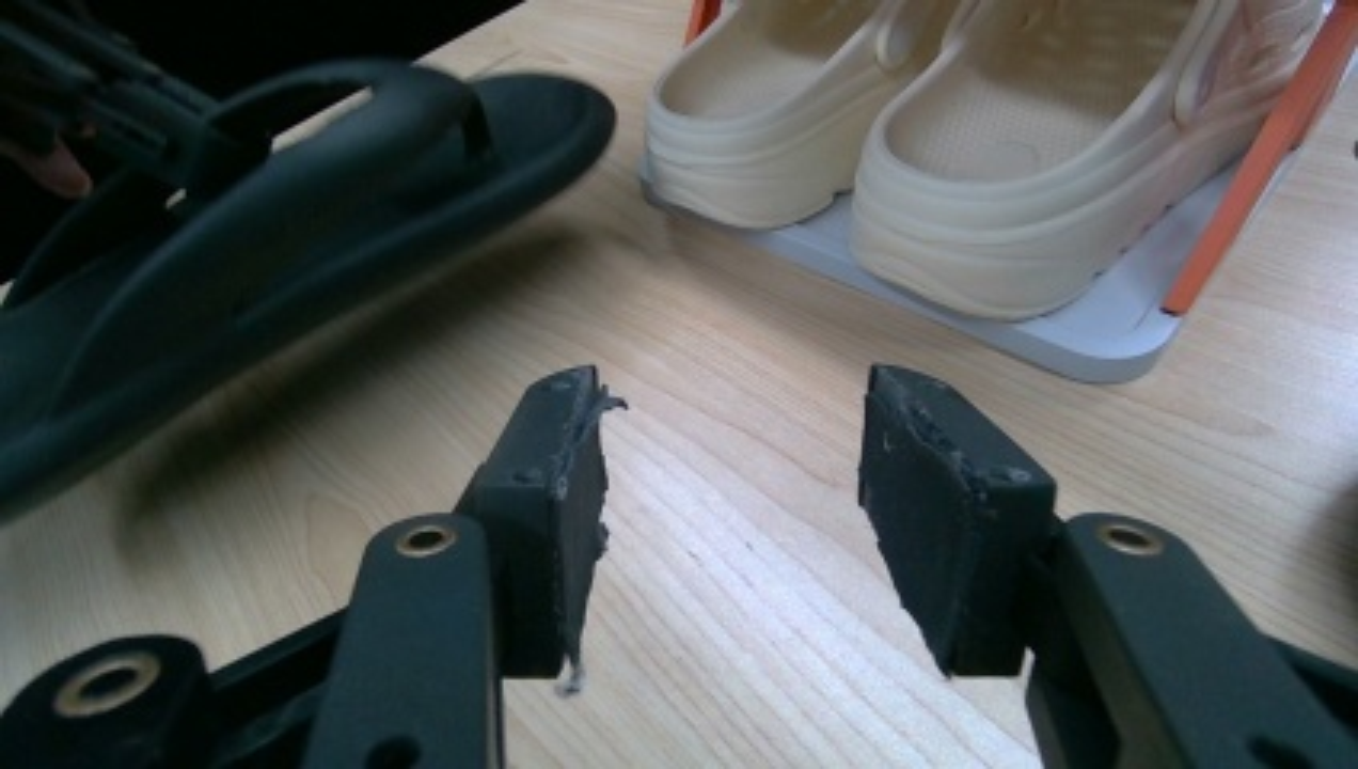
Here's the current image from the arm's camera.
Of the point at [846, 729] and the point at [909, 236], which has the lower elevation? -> point at [846, 729]
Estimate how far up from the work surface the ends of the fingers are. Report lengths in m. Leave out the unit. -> 0.108
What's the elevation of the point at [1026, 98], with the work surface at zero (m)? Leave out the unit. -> 0.042
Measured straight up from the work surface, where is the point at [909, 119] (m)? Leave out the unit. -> 0.059
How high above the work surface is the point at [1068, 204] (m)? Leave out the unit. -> 0.055
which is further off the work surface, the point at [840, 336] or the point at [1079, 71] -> point at [1079, 71]
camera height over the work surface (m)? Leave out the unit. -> 0.198
